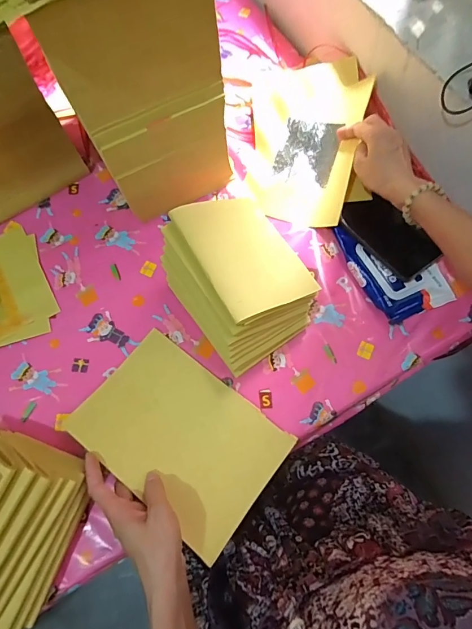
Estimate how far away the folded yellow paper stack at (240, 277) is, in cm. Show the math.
Endpoints: (183, 205), (285, 343)
Real span ≈ 21.2 cm
Apparent span = √((285 − 183)² + (343 − 205)²) = 172 px
Focal length ≈ 390 px
Distance = focal length × real span / apparent span = 390 × 21.2 / 172 = 48.1 cm
